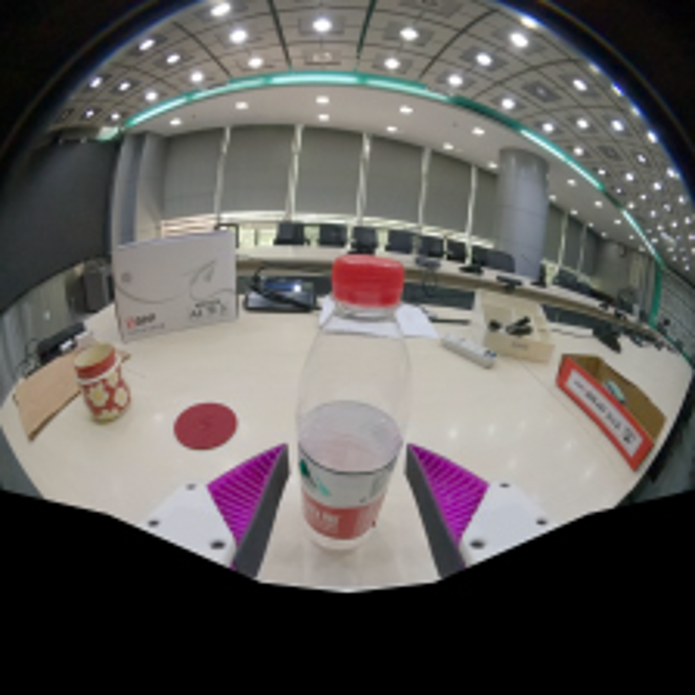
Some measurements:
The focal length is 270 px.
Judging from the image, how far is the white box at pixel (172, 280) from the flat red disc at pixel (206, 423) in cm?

37.2 cm

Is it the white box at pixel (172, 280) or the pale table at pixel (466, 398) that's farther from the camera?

The white box

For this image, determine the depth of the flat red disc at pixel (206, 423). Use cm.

30.8 cm

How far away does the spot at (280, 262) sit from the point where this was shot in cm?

176.2 cm

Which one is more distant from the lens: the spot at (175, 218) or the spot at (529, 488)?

The spot at (175, 218)

